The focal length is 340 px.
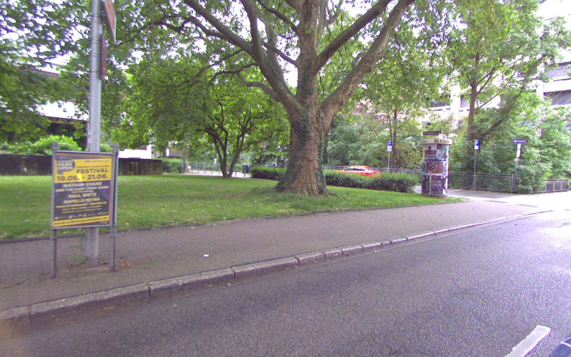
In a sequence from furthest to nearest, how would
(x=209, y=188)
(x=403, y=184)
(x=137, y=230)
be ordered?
(x=403, y=184), (x=209, y=188), (x=137, y=230)

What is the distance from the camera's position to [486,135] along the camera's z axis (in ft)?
80.7

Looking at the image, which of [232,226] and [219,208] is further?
[219,208]

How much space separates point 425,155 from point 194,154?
168 feet

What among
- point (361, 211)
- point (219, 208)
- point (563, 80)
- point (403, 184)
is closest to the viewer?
point (219, 208)

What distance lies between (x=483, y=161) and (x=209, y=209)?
22.4m

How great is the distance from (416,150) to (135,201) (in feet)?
103

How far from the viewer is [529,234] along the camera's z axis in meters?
8.22

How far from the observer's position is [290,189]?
12.1m

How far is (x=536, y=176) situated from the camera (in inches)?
862

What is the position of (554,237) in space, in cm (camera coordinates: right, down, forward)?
(629, 133, 780)

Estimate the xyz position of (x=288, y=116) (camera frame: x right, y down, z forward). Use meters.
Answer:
(0.14, -2.38, 13.59)

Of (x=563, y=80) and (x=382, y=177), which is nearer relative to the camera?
(x=382, y=177)

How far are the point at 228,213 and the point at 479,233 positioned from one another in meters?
6.29

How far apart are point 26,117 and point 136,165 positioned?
1294cm

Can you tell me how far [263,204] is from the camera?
10.3 meters

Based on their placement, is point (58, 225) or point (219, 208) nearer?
point (58, 225)

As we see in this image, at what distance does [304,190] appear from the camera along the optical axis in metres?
12.0

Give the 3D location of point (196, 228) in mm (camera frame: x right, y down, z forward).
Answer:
(-1910, 1028, 7424)

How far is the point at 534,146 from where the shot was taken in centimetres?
2724

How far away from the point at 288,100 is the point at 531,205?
12.1 meters

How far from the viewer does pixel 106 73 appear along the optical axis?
16.4 feet

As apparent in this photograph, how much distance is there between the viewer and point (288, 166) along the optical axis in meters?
12.5
